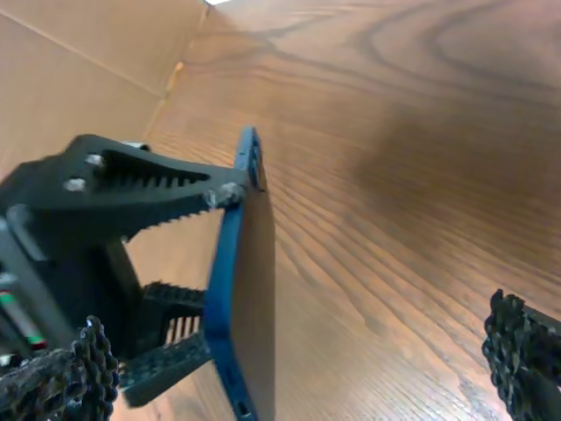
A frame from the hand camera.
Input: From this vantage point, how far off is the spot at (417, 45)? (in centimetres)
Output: It's 34.2 cm away.
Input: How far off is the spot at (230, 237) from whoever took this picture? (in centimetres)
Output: I'd estimate 13.1 cm.
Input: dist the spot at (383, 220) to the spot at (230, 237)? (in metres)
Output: 0.209 m or so.
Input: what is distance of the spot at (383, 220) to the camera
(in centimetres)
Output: It's about 31.3 cm away.
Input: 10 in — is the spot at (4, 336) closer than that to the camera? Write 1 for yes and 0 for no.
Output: 1
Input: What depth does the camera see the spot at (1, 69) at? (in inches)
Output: 25.5 in or so.
